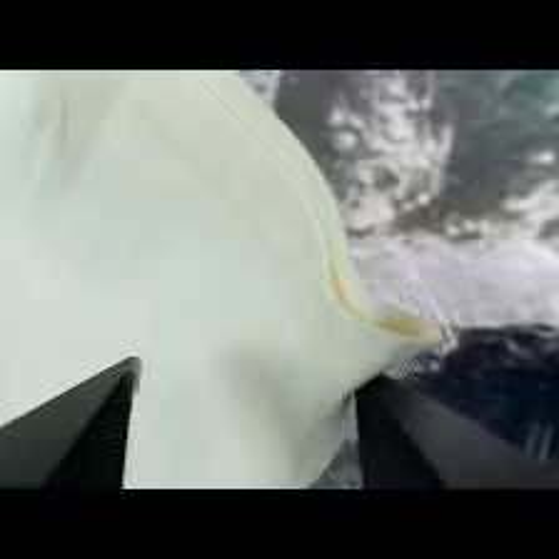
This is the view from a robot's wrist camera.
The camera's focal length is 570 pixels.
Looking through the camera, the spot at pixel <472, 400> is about 17.2 cm away.
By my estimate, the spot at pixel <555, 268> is 14.8 cm from the camera.
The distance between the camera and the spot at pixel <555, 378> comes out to 15.9 cm.
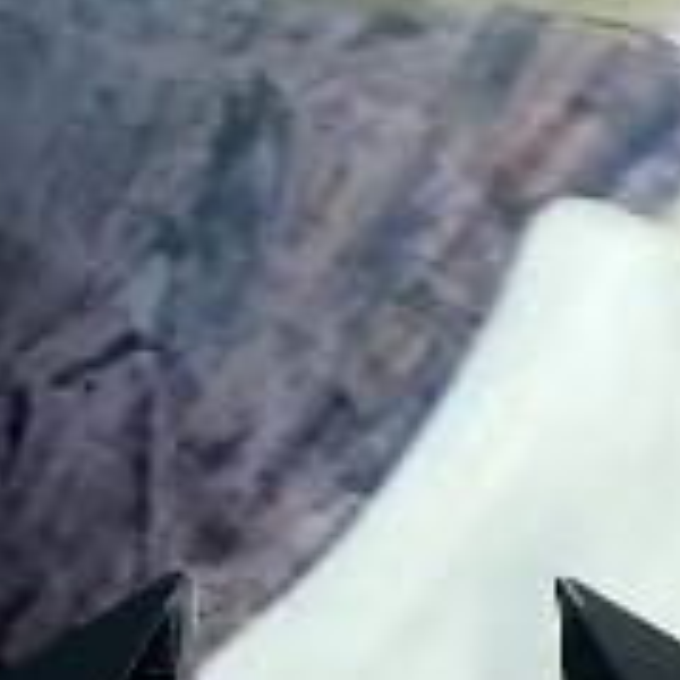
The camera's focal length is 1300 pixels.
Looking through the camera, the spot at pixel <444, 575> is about 38.9 cm away.
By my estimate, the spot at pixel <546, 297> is 39.5 cm from the camera.
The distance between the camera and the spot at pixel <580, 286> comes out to 38.7 cm.
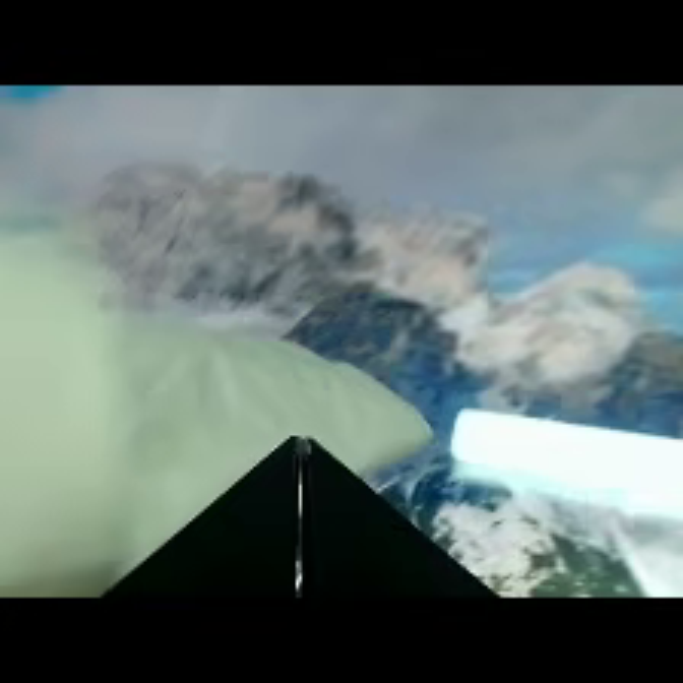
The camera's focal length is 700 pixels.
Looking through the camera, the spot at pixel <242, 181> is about 75.2 cm away.
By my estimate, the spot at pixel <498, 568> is 50.9 cm from the camera.
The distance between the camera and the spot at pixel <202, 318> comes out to 68.0 cm.
